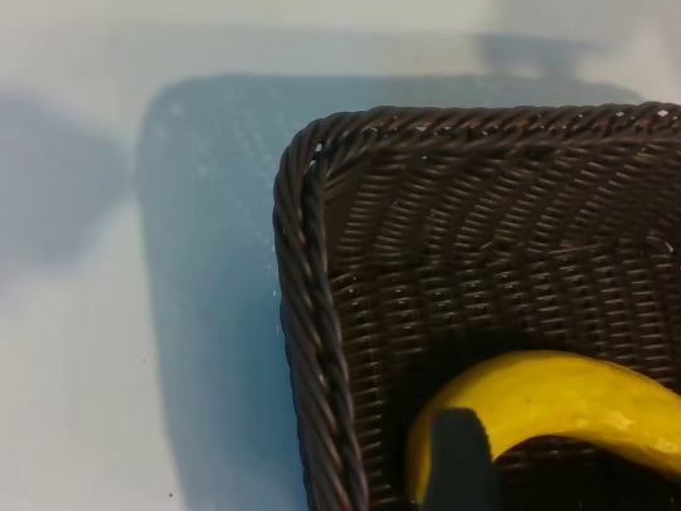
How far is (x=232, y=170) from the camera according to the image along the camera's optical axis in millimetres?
208

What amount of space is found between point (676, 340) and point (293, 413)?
5.58 inches

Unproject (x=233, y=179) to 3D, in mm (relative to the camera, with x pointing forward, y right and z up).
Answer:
(208, -34, 24)

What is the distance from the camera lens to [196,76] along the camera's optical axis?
0.679ft

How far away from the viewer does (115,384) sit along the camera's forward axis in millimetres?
185

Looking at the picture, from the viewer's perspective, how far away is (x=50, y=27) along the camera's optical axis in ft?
0.622

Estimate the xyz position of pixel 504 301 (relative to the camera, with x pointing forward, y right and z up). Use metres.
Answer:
(0.220, 0.055, -0.015)

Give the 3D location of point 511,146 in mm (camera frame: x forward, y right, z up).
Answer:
(172, 45, 29)

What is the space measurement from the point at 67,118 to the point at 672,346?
0.715 ft

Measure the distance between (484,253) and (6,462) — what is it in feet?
0.498

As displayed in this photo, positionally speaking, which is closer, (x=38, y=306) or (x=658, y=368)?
(x=38, y=306)

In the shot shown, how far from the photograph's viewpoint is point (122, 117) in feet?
0.640

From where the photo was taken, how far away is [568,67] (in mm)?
274

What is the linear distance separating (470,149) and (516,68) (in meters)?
0.113

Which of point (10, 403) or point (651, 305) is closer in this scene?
point (10, 403)

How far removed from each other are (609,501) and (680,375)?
0.055 meters

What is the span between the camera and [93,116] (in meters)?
0.192

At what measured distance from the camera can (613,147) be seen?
187 mm

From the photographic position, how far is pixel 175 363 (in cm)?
19.3

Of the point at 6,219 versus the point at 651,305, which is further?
the point at 651,305

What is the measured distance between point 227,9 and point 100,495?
0.502 feet
